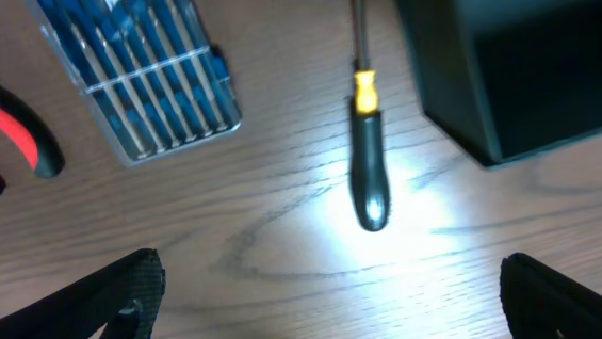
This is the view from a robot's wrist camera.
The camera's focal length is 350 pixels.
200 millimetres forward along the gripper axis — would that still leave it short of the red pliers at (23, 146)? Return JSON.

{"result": false}

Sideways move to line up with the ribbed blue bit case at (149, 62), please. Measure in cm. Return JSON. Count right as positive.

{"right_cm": -10}

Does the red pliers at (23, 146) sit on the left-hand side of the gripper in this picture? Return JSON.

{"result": true}

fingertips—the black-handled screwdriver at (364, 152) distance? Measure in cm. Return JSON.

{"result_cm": 11}

